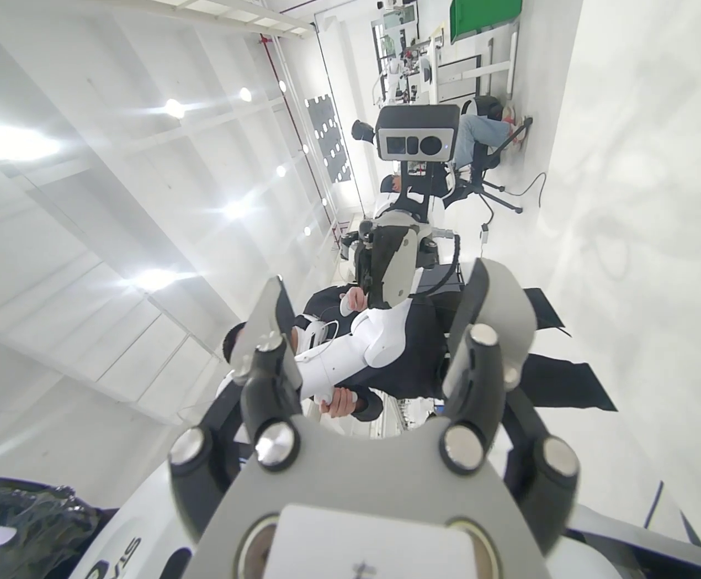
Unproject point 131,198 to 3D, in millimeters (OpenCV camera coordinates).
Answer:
(-2768, -1187, 3322)

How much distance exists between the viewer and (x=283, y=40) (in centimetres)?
502.7

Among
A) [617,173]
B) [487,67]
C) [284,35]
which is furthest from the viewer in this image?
[284,35]

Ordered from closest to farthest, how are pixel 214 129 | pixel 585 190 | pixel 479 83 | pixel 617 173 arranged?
pixel 617 173 < pixel 585 190 < pixel 479 83 < pixel 214 129

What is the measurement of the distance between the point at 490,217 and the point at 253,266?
13.326 feet

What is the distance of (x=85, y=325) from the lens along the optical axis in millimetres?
3035

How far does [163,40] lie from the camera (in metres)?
3.46

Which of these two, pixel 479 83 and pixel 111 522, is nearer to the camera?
pixel 111 522

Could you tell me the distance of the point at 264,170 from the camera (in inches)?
189.88

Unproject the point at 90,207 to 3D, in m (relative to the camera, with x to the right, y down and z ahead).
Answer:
(-2.981, -0.968, 3.055)

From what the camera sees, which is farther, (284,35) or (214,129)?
(284,35)

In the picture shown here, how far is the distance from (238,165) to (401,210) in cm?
513.6

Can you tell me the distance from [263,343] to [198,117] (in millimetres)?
5266

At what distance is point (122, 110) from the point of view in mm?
3216

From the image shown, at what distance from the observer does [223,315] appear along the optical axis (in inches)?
174.61

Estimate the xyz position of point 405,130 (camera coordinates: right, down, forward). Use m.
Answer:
(0.044, -0.127, 0.182)

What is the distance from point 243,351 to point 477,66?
3.42 metres

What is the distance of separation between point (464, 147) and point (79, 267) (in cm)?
413.2

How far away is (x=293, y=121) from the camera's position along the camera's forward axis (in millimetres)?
5582

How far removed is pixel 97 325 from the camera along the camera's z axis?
10.234ft

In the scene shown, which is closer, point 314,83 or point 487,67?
point 487,67

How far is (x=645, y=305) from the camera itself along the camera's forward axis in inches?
7.56

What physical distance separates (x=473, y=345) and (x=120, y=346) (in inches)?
169.20
